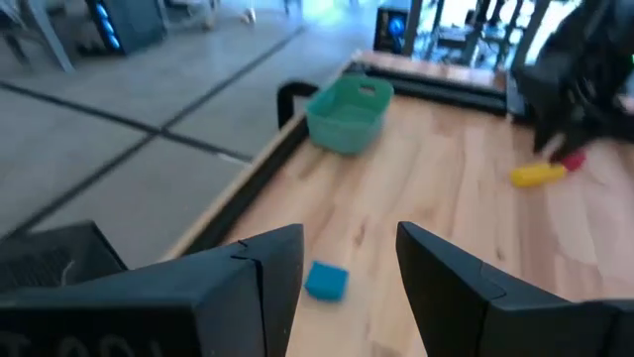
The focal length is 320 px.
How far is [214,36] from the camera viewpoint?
340.6cm

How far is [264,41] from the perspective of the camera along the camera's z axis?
10.807ft

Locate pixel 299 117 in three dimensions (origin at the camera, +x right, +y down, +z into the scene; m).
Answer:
(-0.035, -0.109, 0.548)

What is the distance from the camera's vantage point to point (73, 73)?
271.5 centimetres

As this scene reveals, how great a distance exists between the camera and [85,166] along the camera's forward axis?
5.965 feet

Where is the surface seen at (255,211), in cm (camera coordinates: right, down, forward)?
(-8.3, 3.8, 41.2)

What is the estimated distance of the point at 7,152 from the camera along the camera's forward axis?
1910 millimetres

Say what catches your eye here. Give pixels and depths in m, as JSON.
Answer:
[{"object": "teal tray", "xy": [347, 114], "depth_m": 0.573}, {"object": "small blue cube", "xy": [326, 281], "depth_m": 0.318}]

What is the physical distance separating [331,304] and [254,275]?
277 millimetres

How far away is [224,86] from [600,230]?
255.8 centimetres

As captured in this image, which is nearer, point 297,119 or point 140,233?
point 297,119

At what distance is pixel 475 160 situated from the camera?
0.490 m

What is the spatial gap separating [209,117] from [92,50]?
1789mm

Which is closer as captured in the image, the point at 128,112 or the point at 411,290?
the point at 411,290

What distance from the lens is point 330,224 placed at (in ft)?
1.304

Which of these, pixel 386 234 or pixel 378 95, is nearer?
pixel 386 234

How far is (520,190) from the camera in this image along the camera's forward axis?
17.43 inches

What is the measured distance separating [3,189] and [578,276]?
7.724ft
